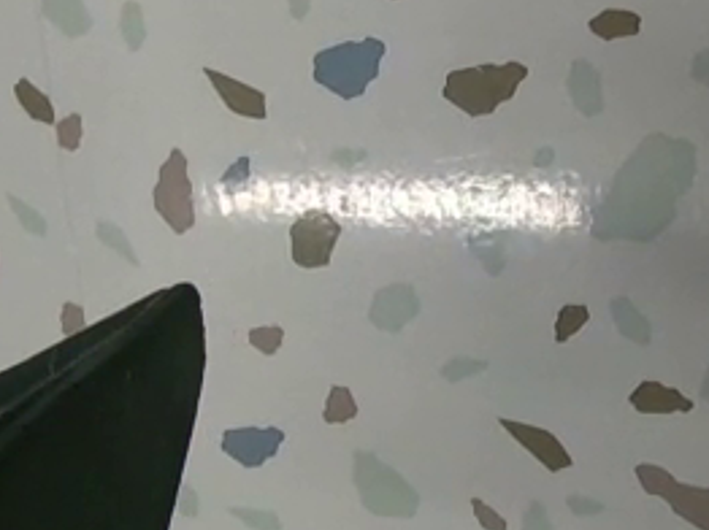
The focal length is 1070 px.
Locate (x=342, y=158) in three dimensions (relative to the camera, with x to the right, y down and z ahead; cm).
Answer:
(-0.2, -2.4, 24.3)

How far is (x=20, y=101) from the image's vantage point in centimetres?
28.4

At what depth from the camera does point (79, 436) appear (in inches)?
4.49

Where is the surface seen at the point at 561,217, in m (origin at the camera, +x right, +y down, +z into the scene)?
(0.044, -0.010, 0.221)

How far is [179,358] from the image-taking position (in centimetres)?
14.5

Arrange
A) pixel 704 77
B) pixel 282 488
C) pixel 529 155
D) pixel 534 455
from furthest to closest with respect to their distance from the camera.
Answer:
pixel 282 488
pixel 534 455
pixel 529 155
pixel 704 77

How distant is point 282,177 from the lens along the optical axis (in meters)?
0.252

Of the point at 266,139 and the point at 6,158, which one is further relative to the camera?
the point at 6,158

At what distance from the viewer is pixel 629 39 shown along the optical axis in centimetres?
20.3

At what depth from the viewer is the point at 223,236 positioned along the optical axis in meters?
0.266

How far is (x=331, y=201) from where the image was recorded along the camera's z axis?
248 mm

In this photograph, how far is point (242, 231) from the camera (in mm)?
262

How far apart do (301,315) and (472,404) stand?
0.153ft

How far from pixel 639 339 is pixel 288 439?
0.097 m

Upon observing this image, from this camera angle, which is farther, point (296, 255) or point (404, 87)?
point (296, 255)

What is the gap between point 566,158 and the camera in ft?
0.711

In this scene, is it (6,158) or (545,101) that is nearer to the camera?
(545,101)

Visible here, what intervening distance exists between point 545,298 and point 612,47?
0.057 metres

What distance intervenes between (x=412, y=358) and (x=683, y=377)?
6.3 centimetres

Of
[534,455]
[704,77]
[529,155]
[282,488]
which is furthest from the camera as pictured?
[282,488]

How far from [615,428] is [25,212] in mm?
164

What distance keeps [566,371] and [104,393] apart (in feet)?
0.438

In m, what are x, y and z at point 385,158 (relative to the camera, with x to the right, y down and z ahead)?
(0.007, -0.024, 0.237)
